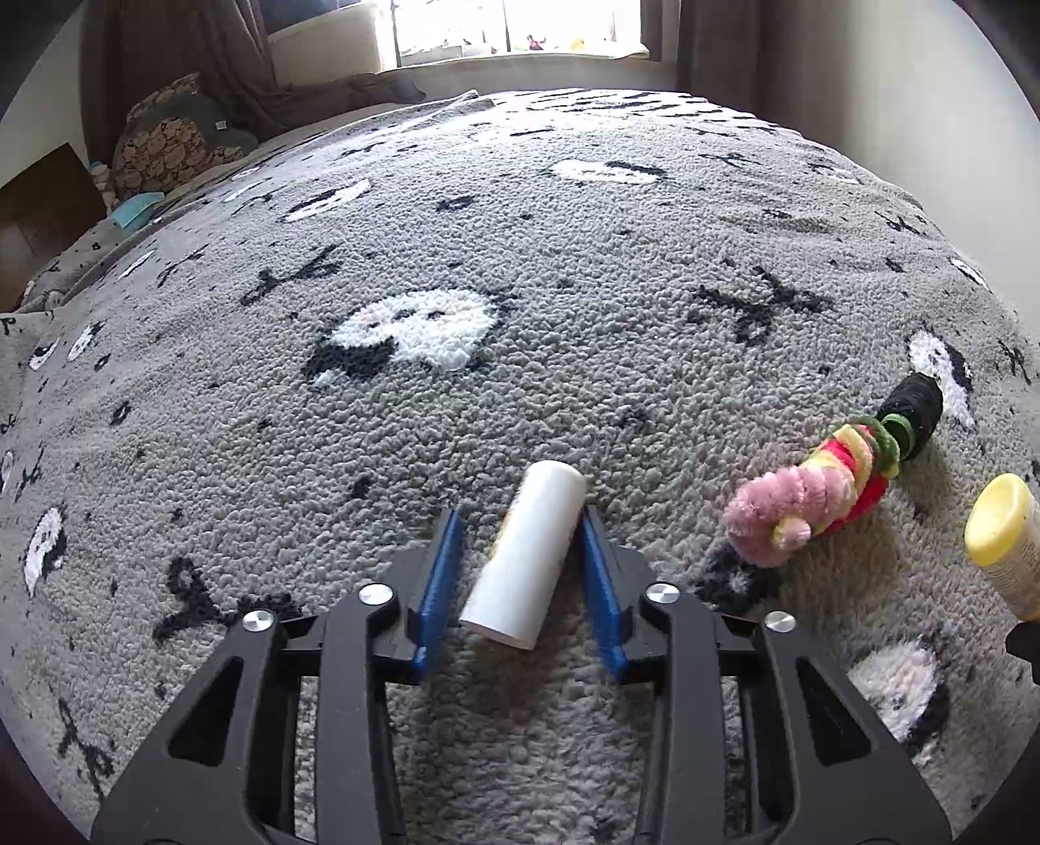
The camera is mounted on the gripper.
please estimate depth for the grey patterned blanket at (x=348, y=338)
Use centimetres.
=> 17.7 cm
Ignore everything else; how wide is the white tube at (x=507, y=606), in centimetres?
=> 1.8 cm
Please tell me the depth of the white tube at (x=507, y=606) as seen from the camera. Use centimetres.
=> 8.7 cm
